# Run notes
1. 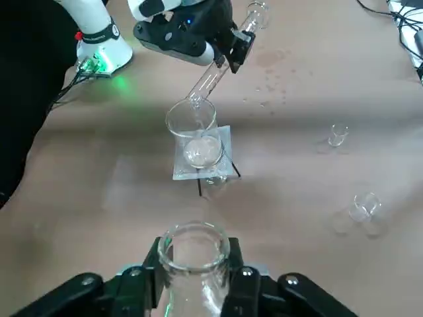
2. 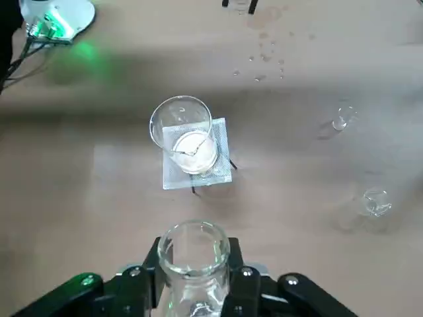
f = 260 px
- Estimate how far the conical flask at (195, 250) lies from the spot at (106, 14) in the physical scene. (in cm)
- About 89.8 cm.
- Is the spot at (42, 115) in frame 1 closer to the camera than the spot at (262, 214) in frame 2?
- No.
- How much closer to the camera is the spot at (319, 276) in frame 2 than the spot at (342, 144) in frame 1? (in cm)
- 15.1 cm.
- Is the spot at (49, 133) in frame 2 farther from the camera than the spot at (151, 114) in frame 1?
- No.
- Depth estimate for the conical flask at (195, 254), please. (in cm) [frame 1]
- About 14.3 cm.
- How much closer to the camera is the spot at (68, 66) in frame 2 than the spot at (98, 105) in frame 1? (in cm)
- 13.0 cm.
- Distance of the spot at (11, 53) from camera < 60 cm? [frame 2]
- No.
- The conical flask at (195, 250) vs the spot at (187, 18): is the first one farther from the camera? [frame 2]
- No.
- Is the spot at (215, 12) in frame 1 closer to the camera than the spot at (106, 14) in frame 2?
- Yes.
